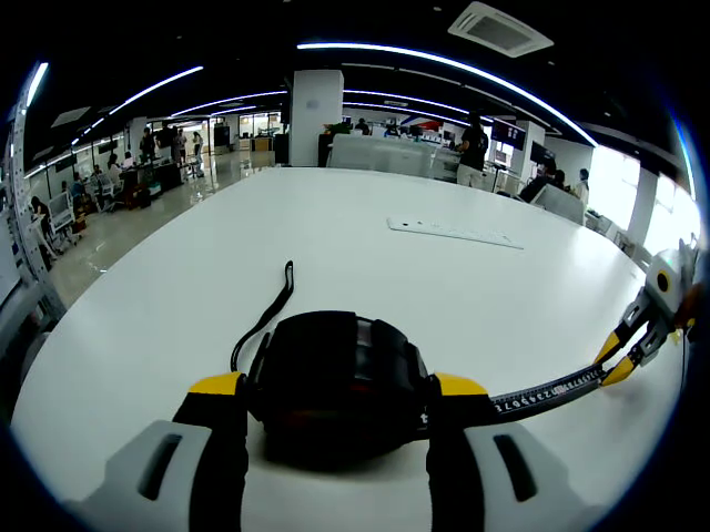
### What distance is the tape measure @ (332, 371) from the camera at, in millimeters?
I'd estimate 71 mm.

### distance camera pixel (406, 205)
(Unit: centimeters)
That's 51.6 cm.

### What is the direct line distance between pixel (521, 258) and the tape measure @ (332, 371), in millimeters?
My estimate is 429 mm.

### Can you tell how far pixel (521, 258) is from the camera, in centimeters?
Its depth is about 34.4 cm.

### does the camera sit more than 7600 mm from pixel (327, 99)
no

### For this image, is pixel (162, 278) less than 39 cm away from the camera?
yes

